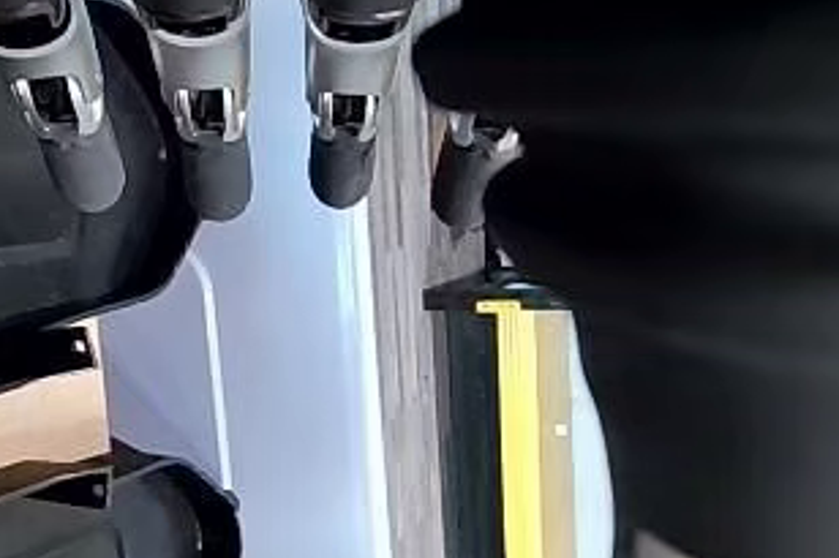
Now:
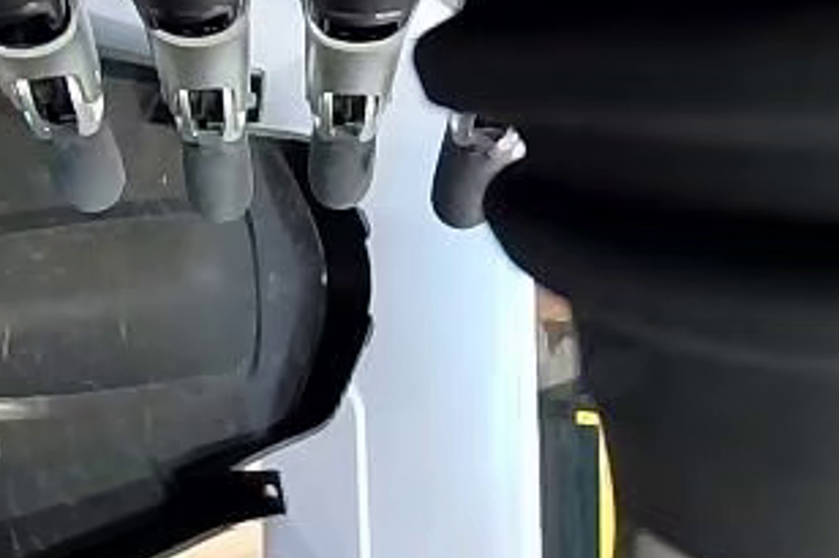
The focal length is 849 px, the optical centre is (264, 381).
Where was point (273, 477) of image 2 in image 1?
[81, 333]
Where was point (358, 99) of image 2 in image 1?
on the gripper
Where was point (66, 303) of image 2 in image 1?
out of view
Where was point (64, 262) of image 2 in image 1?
out of view
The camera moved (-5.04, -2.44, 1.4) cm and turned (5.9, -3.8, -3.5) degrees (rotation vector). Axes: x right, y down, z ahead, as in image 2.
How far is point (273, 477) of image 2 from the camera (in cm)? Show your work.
Match in image 1: (81, 333)
Lens distortion: small
Corrected for the turn = (81, 333) rotated by (-5.9, 3.8, 3.5) degrees = (140, 411)
Shift in x = 140 - 273 = -133 px
Pixels from centre = 140 - 264 = -124 px
Depth = (focal length · move right - pixels from centre · move ahead) / shift = (849 · (-5.04) - (-124) · 1.4) / (-133) = (-4278.96 - (-173.6)) / (-133) = -4105.36 / (-133) = 30.9 cm
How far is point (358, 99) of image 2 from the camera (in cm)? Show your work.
Match in image 1: it moves with the camera, so can't triangulate
Estimated depth ≈ 15.0 cm
